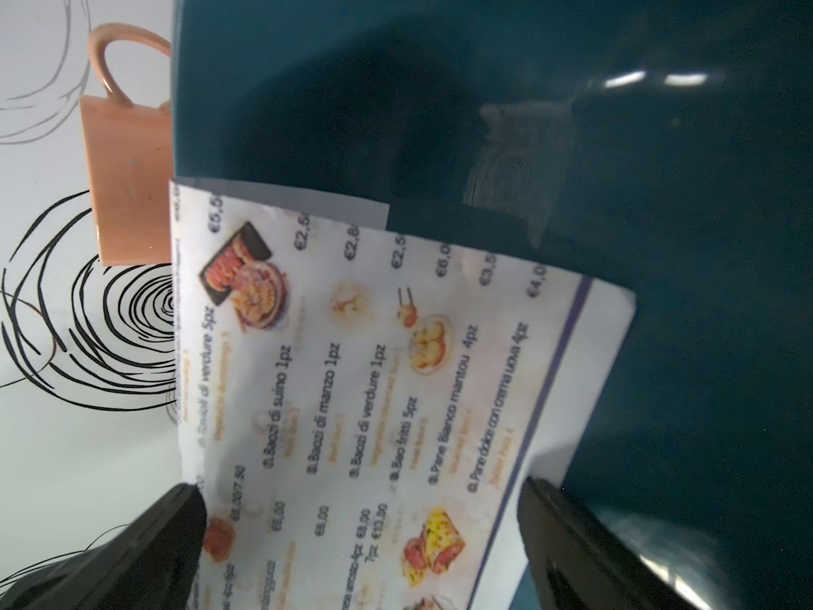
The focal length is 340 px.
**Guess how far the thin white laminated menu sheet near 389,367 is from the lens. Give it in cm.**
Approximately 8.3 centimeters.

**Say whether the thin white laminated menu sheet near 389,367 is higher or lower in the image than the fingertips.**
Higher.

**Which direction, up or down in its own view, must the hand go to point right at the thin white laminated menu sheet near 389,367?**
Up.

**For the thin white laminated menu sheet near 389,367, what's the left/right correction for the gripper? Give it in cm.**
0.6 centimeters to the right.

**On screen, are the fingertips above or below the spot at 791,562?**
Above.

